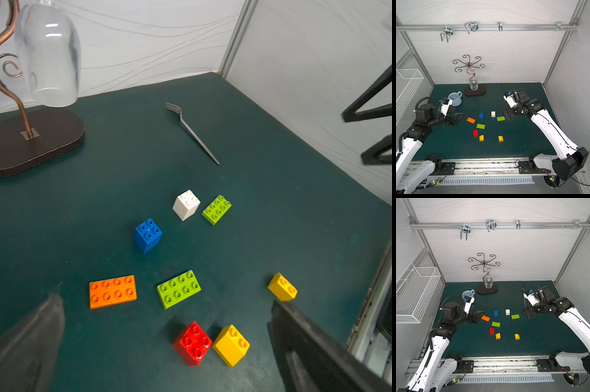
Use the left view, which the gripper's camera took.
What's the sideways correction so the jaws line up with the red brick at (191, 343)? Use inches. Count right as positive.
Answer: 1.1
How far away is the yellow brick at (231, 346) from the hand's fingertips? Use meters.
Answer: 0.252
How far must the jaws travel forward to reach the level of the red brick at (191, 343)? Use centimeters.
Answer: 9.8
